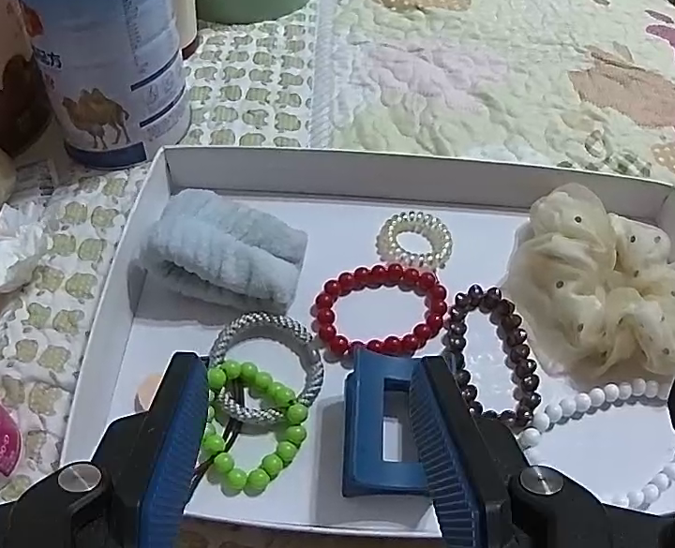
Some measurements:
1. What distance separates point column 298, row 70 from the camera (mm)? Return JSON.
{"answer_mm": 439}
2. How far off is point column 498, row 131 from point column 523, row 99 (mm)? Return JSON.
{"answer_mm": 54}
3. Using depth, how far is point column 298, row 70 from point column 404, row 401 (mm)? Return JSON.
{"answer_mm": 285}
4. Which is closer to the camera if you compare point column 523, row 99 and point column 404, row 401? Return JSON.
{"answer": "point column 404, row 401"}
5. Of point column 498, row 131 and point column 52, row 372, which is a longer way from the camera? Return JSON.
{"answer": "point column 498, row 131"}
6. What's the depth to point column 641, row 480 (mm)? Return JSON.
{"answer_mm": 253}
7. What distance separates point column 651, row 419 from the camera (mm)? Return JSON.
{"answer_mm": 273}
